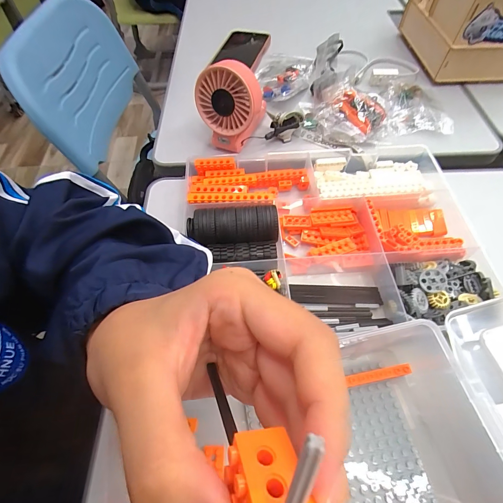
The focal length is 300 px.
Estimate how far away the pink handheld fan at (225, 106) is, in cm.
37.9
